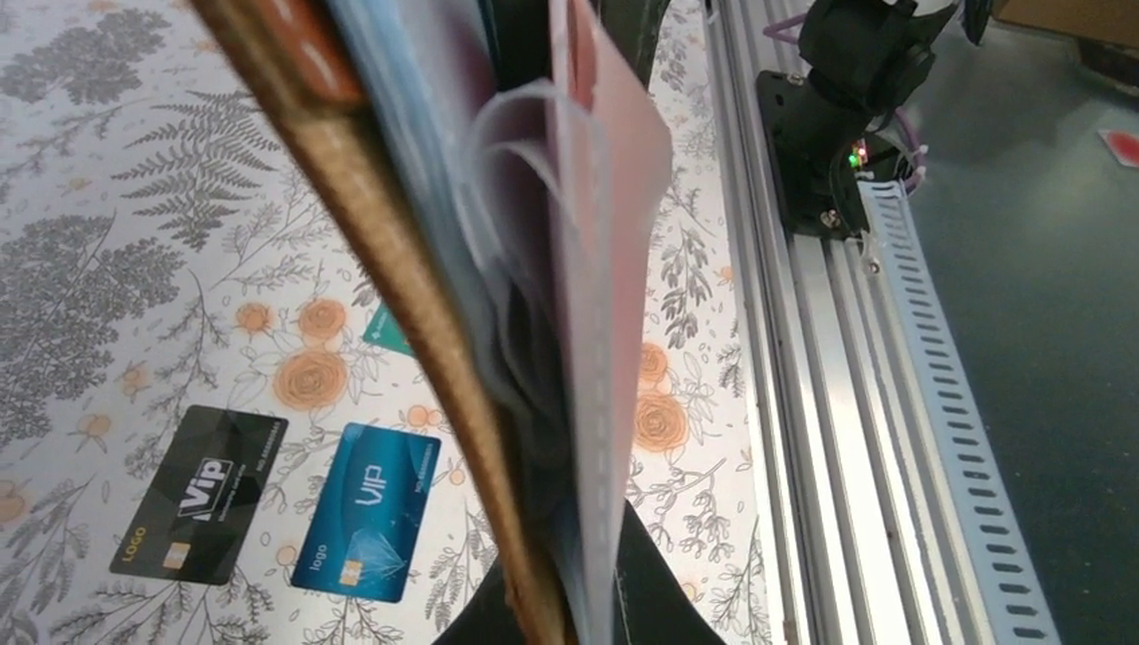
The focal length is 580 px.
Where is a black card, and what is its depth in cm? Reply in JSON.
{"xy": [183, 536], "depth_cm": 27.9}
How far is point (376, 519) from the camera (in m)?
0.298
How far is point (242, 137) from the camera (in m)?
0.421
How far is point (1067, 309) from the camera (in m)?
0.457
